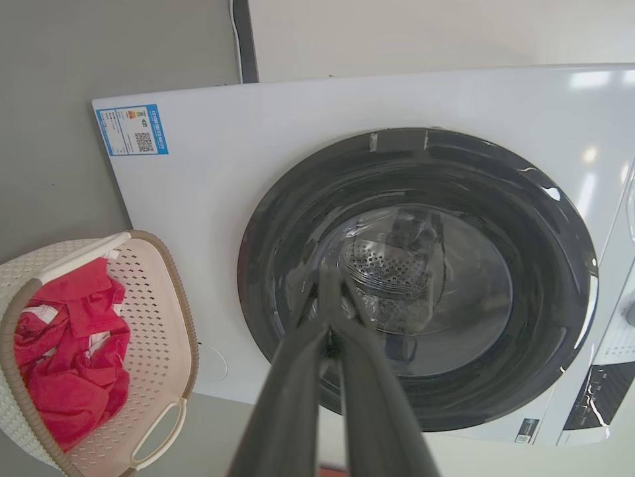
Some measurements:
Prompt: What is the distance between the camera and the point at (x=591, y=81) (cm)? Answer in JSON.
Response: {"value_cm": 32.6}

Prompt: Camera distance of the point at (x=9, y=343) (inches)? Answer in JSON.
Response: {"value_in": 10.8}

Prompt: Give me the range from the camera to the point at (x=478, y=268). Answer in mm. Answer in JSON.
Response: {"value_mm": 432}

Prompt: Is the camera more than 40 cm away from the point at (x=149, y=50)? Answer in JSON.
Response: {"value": true}

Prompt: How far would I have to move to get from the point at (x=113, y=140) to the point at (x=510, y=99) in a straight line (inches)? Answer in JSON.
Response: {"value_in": 20.6}

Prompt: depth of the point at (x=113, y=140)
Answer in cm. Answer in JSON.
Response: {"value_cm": 48.5}

